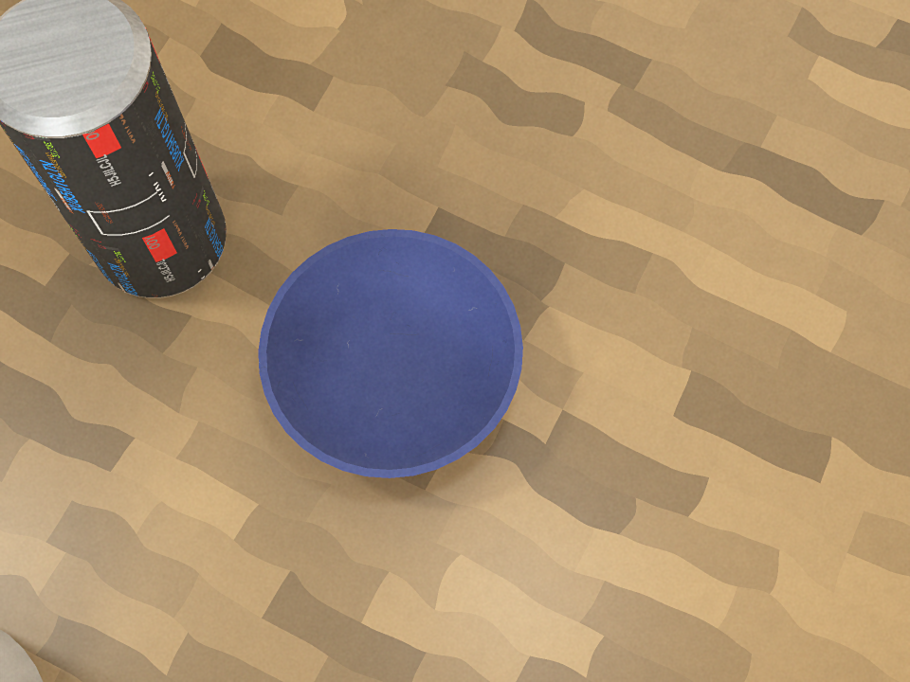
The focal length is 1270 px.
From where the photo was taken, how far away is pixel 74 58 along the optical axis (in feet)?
1.251

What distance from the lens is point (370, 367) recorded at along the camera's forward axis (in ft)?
1.586

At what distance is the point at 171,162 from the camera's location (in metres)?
0.422

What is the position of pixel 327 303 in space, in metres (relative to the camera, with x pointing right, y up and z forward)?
(-0.049, 0.014, 0.483)

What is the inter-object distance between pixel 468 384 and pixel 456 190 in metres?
0.085

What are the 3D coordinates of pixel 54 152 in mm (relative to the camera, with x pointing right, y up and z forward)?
(-121, 57, 386)

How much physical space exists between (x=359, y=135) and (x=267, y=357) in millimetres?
114

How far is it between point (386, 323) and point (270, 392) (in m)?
0.059

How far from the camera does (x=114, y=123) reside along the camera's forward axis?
0.381 m

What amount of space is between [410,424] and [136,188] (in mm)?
133

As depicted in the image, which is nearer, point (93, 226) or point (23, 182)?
point (93, 226)

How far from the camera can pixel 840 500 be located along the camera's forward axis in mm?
467

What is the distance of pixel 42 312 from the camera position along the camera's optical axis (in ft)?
1.633

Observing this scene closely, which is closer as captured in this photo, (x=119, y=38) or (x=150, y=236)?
(x=119, y=38)

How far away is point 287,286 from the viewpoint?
0.468 meters

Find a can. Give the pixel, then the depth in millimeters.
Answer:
[109, 142], 387 millimeters

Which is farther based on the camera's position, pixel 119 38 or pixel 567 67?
pixel 567 67

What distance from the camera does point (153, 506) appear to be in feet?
1.542
